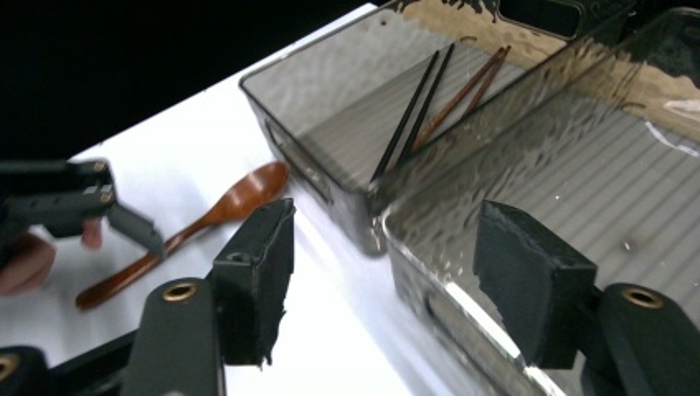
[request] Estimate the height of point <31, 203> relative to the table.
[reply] 98 millimeters
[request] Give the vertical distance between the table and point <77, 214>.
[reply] 84 millimeters
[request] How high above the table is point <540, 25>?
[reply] 30 millimeters
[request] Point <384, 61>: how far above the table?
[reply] 24 millimeters
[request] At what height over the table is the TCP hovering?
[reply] 128 millimeters
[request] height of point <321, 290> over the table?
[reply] 0 millimeters
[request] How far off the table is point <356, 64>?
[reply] 37 millimeters
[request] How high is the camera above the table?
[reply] 221 millimeters
